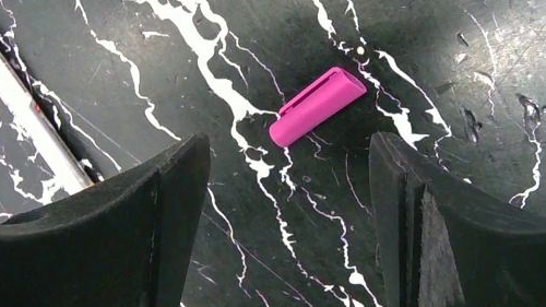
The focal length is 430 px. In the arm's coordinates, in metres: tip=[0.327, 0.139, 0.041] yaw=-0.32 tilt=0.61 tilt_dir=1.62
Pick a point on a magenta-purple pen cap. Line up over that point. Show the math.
Magenta-purple pen cap: at (336, 89)
Going straight down, the gripper lands at: (301, 120)
Offset right in the picture ≈ 0.013 m
Offset up in the picture ≈ 0.014 m
Picture right, in the arm's axes = (cos(yaw), sin(yaw)) = (cos(-0.32), sin(-0.32)) = (0.949, -0.315)
Picture up, in the arm's axes = (-sin(yaw), cos(yaw)) = (0.315, 0.949)
Move = offset right × picture right + offset up × picture up = 0.013 × (0.949, -0.315) + 0.014 × (0.315, 0.949) = (0.017, 0.009) m
Target = tip + move = (0.327, 0.139) + (0.017, 0.009) = (0.344, 0.148) m
Length of the move = √(0.017² + 0.009²) = 0.019 m
Lined up already (within 0.02 m)? 0.019 < 0.02, so yes
